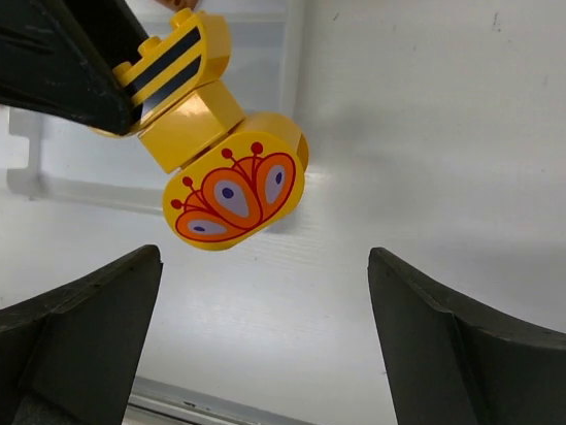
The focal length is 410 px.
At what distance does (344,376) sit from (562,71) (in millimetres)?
282

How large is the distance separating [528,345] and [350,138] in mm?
273

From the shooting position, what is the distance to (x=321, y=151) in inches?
12.96

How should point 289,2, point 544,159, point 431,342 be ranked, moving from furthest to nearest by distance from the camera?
point 289,2 > point 544,159 > point 431,342

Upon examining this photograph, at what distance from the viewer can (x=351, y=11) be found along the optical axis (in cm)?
31.3

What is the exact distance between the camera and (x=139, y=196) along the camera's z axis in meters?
0.378

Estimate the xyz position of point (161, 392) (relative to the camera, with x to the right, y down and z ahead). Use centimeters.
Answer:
(-11.9, 17.6, 39.5)

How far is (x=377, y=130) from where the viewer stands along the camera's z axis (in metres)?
0.316

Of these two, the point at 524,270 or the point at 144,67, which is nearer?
the point at 144,67

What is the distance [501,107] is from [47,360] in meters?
0.312

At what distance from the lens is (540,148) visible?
28.6cm

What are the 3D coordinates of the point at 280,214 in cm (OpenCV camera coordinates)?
(-0.1, 0.1, 16.1)

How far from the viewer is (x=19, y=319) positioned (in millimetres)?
80

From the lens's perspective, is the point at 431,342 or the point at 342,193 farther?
the point at 342,193

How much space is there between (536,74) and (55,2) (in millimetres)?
298

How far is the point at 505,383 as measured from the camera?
5.9cm

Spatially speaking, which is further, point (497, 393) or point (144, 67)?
point (144, 67)

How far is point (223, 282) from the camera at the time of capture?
365mm

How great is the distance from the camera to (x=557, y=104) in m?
0.281

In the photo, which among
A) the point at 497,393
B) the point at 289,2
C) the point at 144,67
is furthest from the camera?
the point at 289,2

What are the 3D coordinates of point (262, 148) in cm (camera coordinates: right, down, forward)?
(-0.8, -2.4, 15.0)

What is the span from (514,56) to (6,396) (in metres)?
0.336
